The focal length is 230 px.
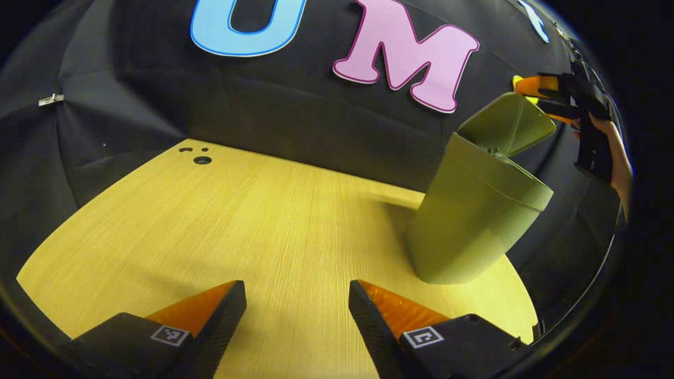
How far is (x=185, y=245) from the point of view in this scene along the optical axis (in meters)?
0.289

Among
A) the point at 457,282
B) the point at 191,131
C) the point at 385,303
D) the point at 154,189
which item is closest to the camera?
the point at 385,303

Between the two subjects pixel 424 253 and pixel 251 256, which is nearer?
pixel 251 256

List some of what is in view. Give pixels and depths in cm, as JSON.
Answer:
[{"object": "green bin", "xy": [468, 223], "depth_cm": 32.2}, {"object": "bare wooden table", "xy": [239, 223], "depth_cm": 38.7}]

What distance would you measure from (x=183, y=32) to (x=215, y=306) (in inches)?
26.09

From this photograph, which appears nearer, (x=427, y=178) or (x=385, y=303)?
(x=385, y=303)

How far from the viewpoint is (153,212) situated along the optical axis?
1.019ft

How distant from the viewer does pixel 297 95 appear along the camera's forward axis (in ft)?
1.666

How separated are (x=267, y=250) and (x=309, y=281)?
95mm

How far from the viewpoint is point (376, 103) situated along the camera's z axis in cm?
52.8

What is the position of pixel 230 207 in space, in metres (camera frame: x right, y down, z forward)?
(-0.218, 0.043, 0.418)

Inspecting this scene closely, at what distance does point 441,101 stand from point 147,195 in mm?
757

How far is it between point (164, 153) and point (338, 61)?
0.572m

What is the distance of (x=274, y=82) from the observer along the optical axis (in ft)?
1.571

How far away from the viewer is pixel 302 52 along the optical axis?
0.431m

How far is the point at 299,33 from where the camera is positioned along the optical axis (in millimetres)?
395

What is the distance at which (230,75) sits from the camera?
448 mm

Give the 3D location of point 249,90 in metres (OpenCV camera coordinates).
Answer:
(-0.215, -0.294, 0.487)
